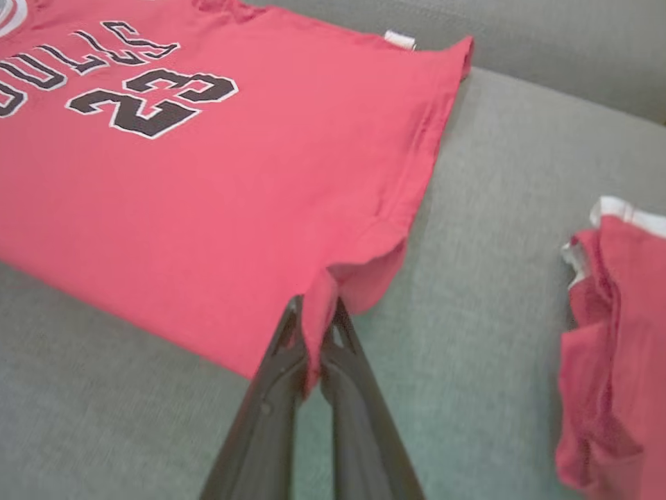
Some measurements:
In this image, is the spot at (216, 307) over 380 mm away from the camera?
no
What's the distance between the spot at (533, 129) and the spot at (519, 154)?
Roughly 31 mm in a straight line.
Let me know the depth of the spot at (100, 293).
Estimated at 162 mm.
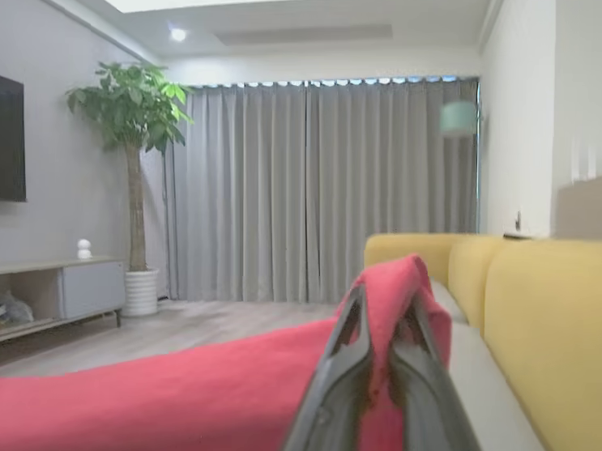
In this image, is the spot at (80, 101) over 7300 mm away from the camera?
no
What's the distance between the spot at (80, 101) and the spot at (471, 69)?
Roughly 3010 mm in a straight line.
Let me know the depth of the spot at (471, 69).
Estimated at 3357 mm.
